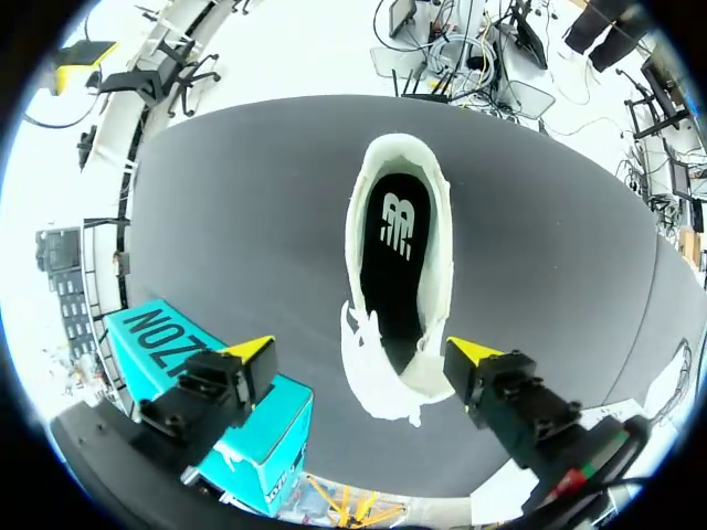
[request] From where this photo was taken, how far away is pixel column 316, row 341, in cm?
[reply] around 28.8 cm
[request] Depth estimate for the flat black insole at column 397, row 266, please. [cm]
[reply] around 21.3 cm
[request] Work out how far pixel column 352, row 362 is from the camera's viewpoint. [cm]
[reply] around 22.8 cm
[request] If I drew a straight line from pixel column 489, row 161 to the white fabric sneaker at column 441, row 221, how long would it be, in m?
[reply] around 0.130 m
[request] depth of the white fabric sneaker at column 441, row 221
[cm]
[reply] around 16.6 cm
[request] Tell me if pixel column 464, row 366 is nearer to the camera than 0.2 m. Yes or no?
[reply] yes
